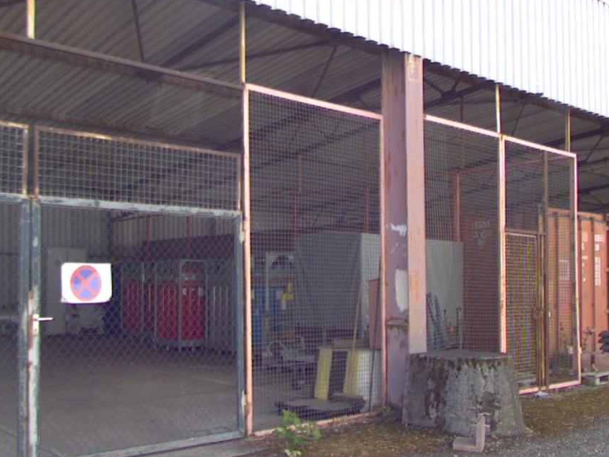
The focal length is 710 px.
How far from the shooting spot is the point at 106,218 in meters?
20.9

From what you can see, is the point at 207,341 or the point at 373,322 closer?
the point at 373,322

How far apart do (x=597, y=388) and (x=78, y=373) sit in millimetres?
7624

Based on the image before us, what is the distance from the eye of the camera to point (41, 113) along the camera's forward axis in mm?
13839

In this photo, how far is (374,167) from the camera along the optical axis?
786 centimetres

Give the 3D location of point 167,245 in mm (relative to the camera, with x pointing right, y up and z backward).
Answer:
(-3738, -434, -19093)

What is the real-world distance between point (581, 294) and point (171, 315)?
8.12 m

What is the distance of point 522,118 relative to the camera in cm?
1752

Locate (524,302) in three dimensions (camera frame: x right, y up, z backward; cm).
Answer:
(343, -112, -1143)

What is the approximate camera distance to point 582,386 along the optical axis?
1000 cm

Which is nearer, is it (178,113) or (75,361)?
(75,361)

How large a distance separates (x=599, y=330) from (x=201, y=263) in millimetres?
7818

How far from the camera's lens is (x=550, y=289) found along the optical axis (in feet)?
32.5

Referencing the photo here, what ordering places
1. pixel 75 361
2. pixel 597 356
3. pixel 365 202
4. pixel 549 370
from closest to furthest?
pixel 365 202
pixel 549 370
pixel 597 356
pixel 75 361

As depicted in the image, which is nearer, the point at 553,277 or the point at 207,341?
the point at 553,277

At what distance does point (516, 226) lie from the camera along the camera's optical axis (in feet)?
37.7

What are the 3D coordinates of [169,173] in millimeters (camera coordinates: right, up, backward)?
(-3607, 1394, -18721)

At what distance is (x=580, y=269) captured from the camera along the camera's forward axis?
1211 centimetres

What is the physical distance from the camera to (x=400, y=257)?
8.05m

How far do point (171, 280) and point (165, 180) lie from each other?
6450 mm

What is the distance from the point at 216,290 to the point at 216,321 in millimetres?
607

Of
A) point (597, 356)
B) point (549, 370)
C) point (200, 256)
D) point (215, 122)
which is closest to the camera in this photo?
point (549, 370)

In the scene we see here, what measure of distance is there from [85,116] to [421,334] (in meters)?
9.46
